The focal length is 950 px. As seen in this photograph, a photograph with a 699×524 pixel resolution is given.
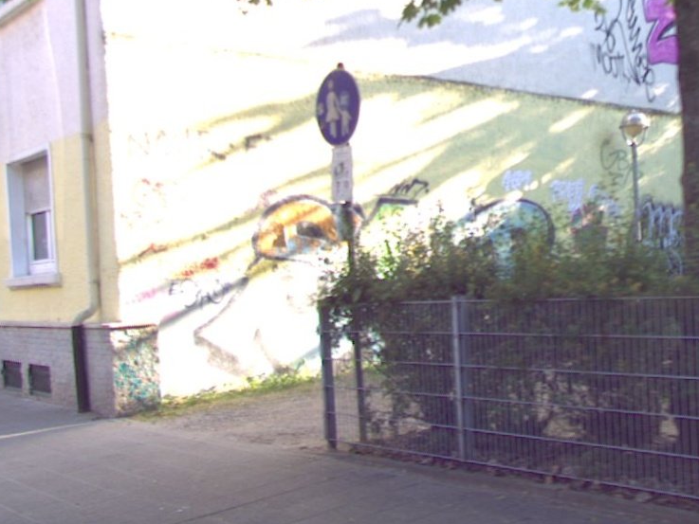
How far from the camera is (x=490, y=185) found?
13604 millimetres

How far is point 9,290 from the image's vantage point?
1313cm

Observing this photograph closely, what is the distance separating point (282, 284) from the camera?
37.8 ft

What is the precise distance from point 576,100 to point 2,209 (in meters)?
8.47

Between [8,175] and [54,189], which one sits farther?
[8,175]

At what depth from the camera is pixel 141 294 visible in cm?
1052

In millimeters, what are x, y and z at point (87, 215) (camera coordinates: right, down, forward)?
(-2777, -480, 10726)

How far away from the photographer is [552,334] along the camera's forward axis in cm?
553

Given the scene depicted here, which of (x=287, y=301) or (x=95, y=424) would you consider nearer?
(x=95, y=424)

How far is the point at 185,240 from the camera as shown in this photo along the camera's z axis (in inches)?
426

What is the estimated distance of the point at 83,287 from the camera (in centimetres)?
1111

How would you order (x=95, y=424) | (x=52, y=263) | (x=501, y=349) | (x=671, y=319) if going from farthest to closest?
(x=52, y=263), (x=95, y=424), (x=501, y=349), (x=671, y=319)

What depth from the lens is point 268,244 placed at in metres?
11.4

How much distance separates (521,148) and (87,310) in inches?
262

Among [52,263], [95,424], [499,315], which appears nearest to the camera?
[499,315]

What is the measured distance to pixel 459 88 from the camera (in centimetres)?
1336

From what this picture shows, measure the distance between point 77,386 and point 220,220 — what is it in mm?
2392

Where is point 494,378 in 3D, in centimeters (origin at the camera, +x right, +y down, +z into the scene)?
(103, 80, 657)

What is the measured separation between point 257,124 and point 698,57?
689cm

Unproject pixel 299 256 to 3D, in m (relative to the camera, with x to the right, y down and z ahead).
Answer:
(-0.57, -0.06, 11.67)

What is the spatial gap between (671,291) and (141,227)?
6917mm

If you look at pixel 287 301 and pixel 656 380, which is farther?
pixel 287 301

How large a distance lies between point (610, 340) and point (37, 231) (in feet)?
32.4
